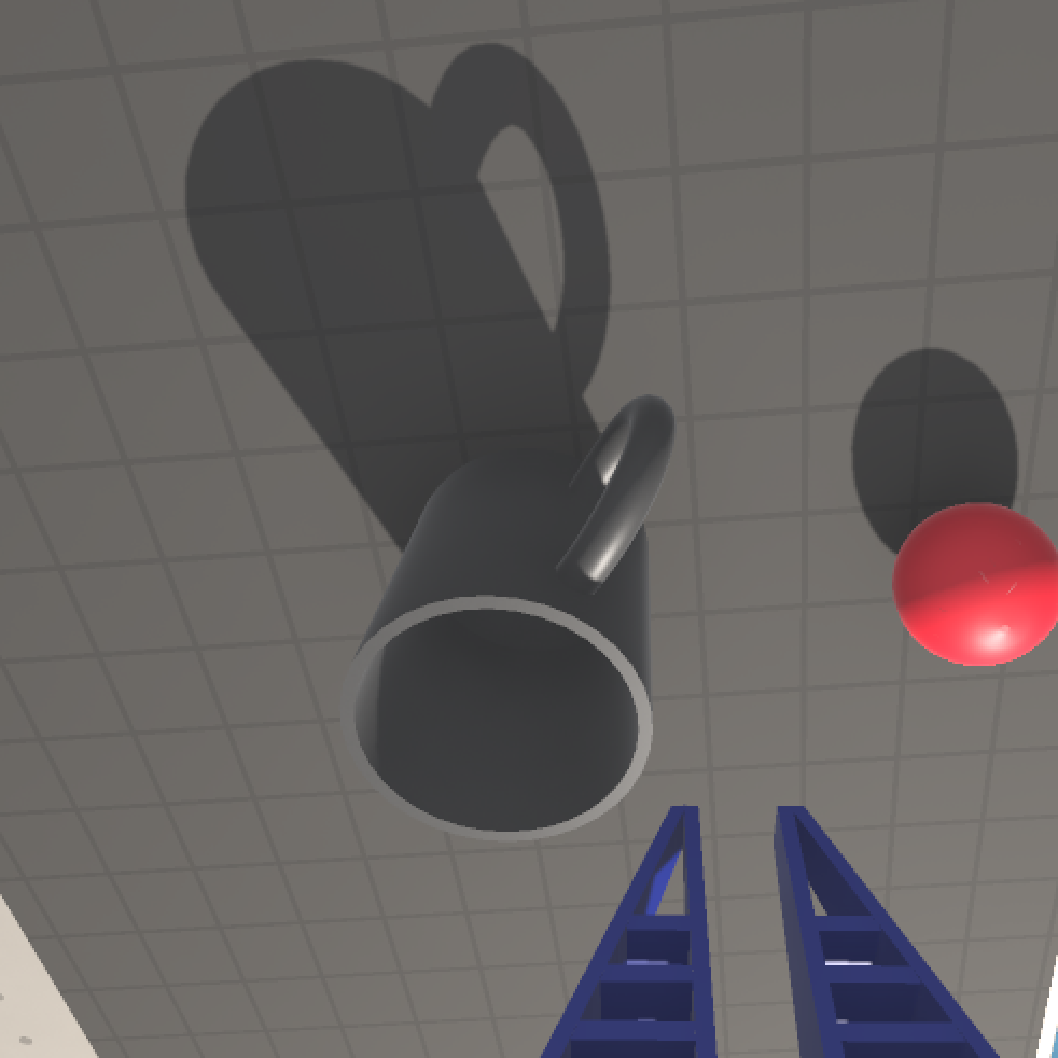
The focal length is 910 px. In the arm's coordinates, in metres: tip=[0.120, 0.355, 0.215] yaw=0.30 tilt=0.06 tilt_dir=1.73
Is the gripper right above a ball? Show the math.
Ball: pixel (979, 585)
Going straight down, the gripper lands at: (683, 408)
Error right in the image: about 0.071 m
Error up in the image: about -0.030 m
Image right, in the arm's axes = (cos(yaw), sin(yaw)) = (cos(0.30), sin(0.30)) = (0.955, 0.296)
Image up, in the arm's axes = (-sin(yaw), cos(yaw)) = (-0.296, 0.955)
Move = error right * image right + error up * image up = 0.071 * (0.955, 0.296) + (-0.030) * (-0.296, 0.955) = (0.077, -0.008) m
Goal = tip + move = (0.120, 0.355) + (0.077, -0.008) = (0.197, 0.347) m
Distance to move = sqrt(0.077^2 + (-0.008)^2) = 0.077 m
Lined up (within 0.02 m)? 0.077 >= 0.02, so no
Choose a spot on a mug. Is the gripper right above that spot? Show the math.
Mug: pixel (507, 679)
Going straight down, the gripper lands at: (683, 408)
Error right in the image: about -0.048 m
Error up in the image: about -0.073 m
Image right, in the arm's axes = (cos(yaw), sin(yaw)) = (cos(0.30), sin(0.30)) = (0.955, 0.296)
Image up, in the arm's axes = (-sin(yaw), cos(yaw)) = (-0.296, 0.955)
Move = error right * image right + error up * image up = -0.048 * (0.955, 0.296) + (-0.073) * (-0.296, 0.955) = (-0.024, -0.084) m
Goal = tip + move = (0.120, 0.355) + (-0.024, -0.084) = (0.096, 0.271) m
Distance to move = sqrt((-0.024)^2 + (-0.084)^2) = 0.087 m
Lined up (within 0.02 m)? 0.087 >= 0.02, so no
